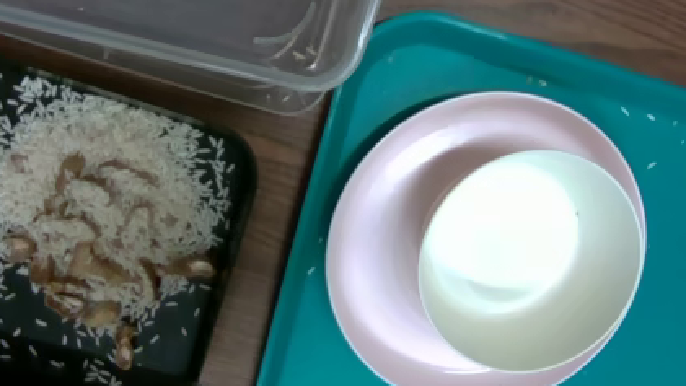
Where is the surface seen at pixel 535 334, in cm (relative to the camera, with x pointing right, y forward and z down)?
(11.2, 30.3, 8.3)

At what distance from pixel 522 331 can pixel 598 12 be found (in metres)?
0.19

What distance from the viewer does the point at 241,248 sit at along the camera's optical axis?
30.9 cm

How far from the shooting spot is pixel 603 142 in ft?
0.97

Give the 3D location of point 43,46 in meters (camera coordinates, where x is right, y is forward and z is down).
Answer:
(-0.157, 0.282, -0.077)

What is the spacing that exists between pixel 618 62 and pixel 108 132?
0.952 ft

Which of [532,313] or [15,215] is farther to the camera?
[532,313]

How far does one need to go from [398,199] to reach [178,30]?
0.486ft

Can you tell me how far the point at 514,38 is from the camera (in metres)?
0.29

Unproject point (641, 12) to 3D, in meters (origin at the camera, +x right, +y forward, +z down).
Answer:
(0.171, 0.306, -0.103)

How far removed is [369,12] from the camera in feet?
0.63

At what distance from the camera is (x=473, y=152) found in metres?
0.30

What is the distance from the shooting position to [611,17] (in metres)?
0.31

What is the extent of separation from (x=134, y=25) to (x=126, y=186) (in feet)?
0.28

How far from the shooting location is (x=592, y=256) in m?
0.30

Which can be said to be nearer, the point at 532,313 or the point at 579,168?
the point at 579,168

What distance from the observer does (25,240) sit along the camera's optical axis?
0.947ft

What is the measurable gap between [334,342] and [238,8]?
0.20 meters

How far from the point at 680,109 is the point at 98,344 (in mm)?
369

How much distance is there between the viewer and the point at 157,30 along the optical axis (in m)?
0.28
